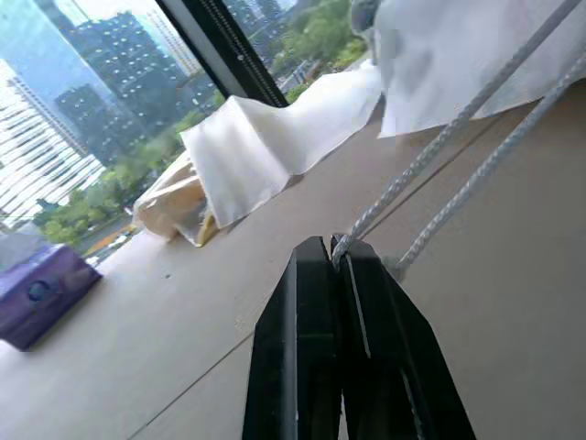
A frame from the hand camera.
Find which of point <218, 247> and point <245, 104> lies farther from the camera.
Point <245, 104>.
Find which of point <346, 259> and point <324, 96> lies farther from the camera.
Point <324, 96>.
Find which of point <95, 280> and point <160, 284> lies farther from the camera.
Point <95, 280>.
